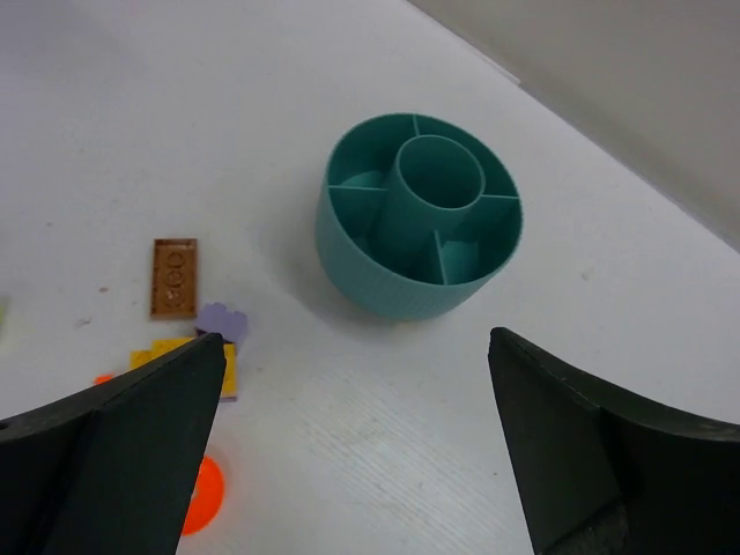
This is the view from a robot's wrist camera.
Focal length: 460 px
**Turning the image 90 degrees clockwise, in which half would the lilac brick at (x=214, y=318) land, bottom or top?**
top

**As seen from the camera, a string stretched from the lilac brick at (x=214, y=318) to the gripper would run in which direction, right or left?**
right

